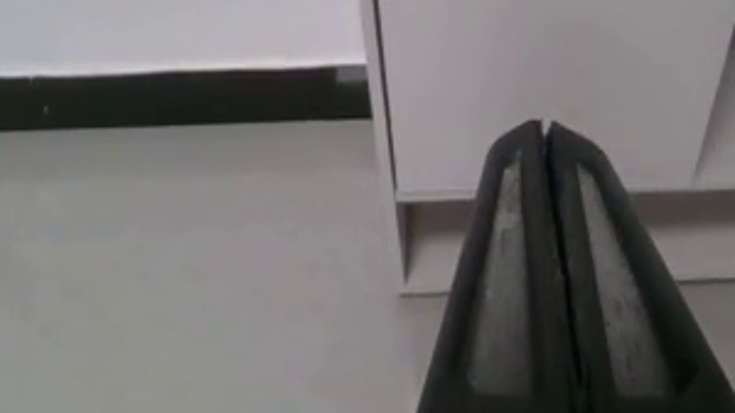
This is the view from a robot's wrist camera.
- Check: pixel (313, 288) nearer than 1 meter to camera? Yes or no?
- yes
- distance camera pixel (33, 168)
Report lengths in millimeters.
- Pixel (33, 168) sits about 794 millimeters away.
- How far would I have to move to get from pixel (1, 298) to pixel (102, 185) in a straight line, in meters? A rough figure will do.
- Straight line: 0.13 meters.
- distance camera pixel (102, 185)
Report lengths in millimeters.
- Looks like 771 millimeters.
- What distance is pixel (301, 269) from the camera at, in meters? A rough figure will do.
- Somewhere near 0.69 meters.
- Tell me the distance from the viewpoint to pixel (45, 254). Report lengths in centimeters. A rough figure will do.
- Close to 73 centimeters.
